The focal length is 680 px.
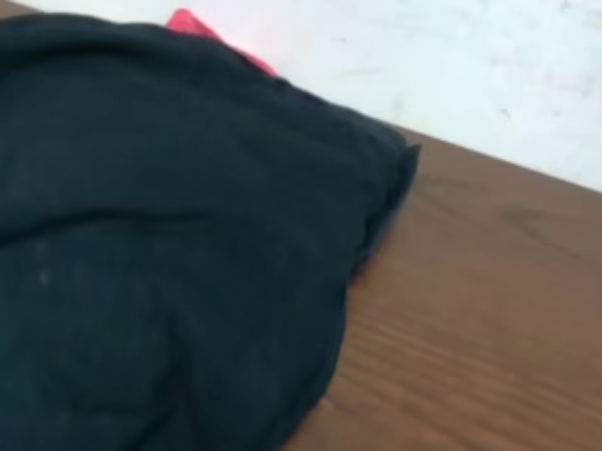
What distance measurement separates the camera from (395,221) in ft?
1.546

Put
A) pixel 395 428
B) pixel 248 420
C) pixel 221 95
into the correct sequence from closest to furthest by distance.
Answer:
pixel 248 420, pixel 395 428, pixel 221 95

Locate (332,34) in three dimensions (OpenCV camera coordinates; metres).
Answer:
(0.027, -0.164, 0.582)

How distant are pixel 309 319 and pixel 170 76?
17.7 cm

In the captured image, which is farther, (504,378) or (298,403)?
(504,378)

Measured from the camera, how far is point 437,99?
0.589 metres

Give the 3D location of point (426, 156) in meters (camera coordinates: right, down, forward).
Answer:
(0.106, -0.058, 0.568)

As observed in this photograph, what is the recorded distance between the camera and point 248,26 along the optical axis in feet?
1.959

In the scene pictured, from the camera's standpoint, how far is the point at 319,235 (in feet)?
1.122

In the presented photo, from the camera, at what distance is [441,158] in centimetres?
57.5

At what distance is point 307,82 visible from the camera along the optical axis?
61.0 centimetres

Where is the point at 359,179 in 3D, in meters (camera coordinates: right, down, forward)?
(0.036, -0.028, 0.414)

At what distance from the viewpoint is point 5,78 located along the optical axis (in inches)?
13.49

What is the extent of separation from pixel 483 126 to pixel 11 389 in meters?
0.466

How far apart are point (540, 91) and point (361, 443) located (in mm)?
376

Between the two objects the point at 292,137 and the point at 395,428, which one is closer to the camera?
the point at 395,428

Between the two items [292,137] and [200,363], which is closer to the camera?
[200,363]

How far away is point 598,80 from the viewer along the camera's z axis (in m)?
0.547

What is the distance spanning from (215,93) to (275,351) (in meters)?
0.187

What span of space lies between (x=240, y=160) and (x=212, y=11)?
298mm

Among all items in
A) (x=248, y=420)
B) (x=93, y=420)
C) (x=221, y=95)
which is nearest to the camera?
(x=93, y=420)

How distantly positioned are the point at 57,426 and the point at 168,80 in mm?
227

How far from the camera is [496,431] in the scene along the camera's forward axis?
32.9 cm
